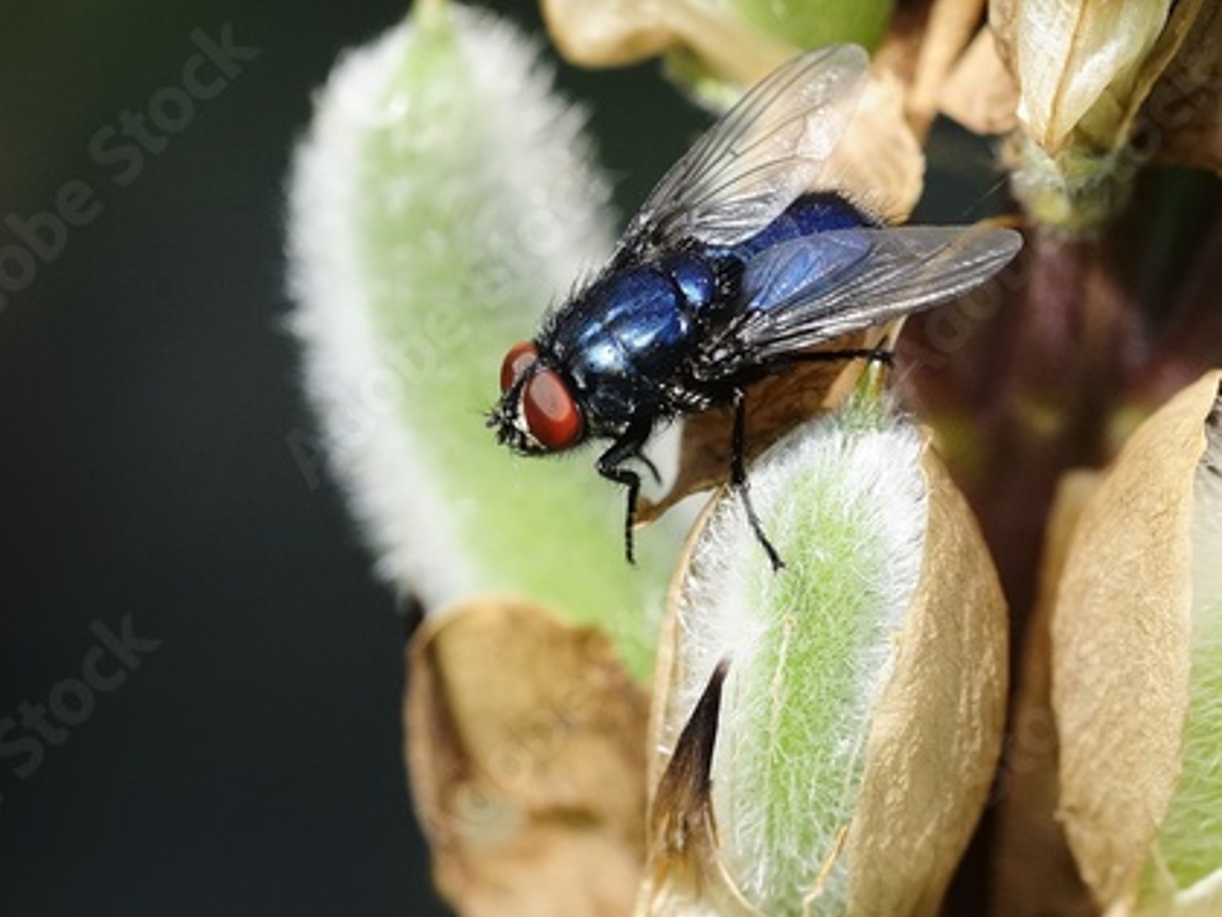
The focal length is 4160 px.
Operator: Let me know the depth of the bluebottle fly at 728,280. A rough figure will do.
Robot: 9 centimeters.
